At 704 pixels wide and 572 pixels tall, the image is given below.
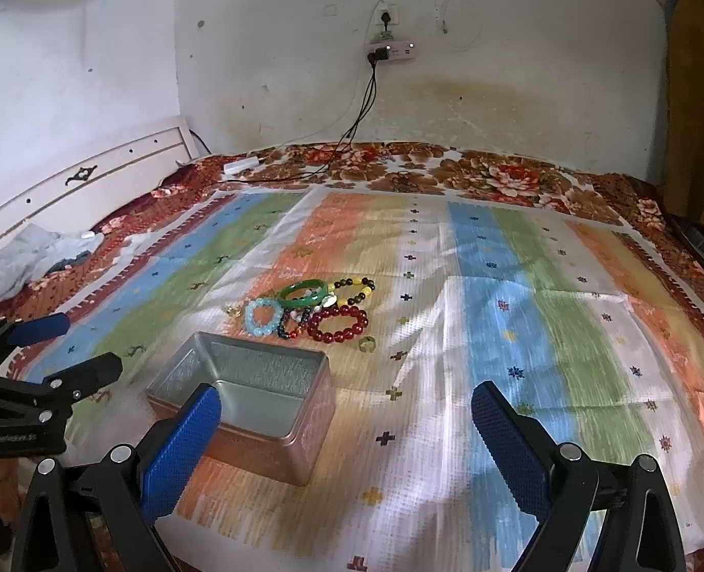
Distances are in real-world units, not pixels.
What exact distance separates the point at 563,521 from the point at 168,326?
458mm

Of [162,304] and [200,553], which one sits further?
[162,304]

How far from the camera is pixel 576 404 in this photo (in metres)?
0.257

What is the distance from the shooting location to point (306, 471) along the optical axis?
209 millimetres

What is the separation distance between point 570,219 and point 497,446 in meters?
0.899

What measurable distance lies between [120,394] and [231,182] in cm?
89.3

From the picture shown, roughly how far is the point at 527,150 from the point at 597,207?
0.337 metres

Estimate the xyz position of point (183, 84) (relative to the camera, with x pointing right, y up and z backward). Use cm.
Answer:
(-78.5, 96.2, -110.1)

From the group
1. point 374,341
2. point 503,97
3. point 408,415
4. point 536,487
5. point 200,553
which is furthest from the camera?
point 503,97

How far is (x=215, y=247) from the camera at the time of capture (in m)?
0.597

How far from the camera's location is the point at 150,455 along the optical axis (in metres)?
0.063

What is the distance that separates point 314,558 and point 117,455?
0.573 ft

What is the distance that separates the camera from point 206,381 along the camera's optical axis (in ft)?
0.973

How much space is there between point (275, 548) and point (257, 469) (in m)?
0.068

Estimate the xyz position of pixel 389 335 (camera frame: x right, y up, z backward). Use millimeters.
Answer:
(45, -59, -371)

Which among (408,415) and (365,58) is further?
(365,58)

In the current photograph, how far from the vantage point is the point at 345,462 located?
228 mm

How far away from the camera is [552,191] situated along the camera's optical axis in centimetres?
82.1

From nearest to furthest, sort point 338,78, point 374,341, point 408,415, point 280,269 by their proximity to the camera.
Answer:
point 408,415 → point 374,341 → point 280,269 → point 338,78

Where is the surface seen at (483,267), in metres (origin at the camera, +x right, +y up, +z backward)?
(0.221, 0.033, -0.498)

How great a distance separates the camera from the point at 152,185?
1035 millimetres

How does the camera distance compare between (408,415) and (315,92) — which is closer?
(408,415)

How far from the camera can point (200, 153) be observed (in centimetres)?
127.4
